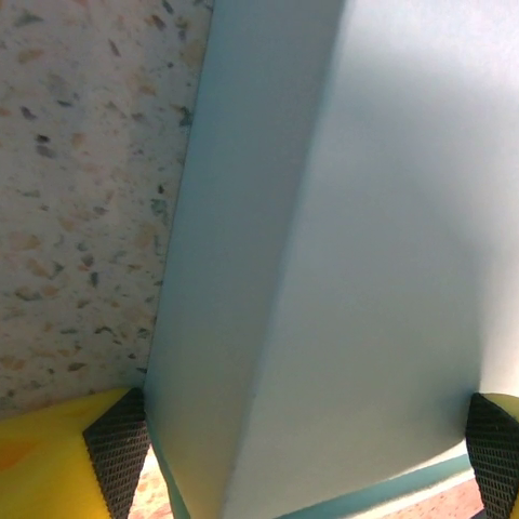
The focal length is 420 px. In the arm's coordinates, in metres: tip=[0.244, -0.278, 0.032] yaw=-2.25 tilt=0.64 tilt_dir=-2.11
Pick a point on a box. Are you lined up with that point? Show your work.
Box: pixel (388, 215)
Going straight down, the gripper lands at: (307, 413)
Error right in the picture ≈ 0.004 m
Error up in the picture ≈ 0.049 m
Picture right, in the arm's axes = (cos(yaw), sin(yaw)) = (cos(-2.25), sin(-2.25)) = (-0.628, -0.778)
Picture up, in the arm's axes = (-sin(yaw), cos(yaw)) = (0.778, -0.628)
Move = error right × picture right + error up × picture up = 0.004 × (-0.628, -0.778) + 0.049 × (0.778, -0.628) = (0.036, -0.034) m
New position = tip + move = (0.244, -0.278) + (0.036, -0.034) = (0.280, -0.312) m
Distance to move = √(0.036² + (-0.034)²) = 0.050 m
Lined up (within 0.02 m)? 0.050 ≥ 0.02, so no
